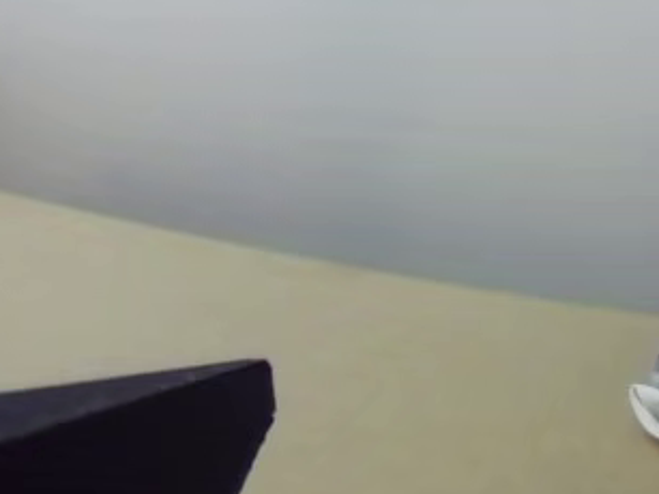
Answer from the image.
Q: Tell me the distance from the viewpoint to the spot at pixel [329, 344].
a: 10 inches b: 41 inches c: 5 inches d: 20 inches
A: d: 20 inches
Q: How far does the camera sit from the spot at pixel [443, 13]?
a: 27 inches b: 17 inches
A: a: 27 inches
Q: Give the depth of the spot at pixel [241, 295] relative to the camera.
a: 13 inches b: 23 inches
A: b: 23 inches
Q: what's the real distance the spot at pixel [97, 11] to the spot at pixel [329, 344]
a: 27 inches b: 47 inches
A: a: 27 inches
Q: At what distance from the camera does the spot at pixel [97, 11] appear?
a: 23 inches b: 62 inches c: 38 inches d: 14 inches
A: c: 38 inches
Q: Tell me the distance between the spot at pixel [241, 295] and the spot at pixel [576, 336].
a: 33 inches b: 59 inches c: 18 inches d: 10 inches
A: d: 10 inches
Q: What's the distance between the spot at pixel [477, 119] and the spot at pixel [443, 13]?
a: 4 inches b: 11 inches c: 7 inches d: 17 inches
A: a: 4 inches
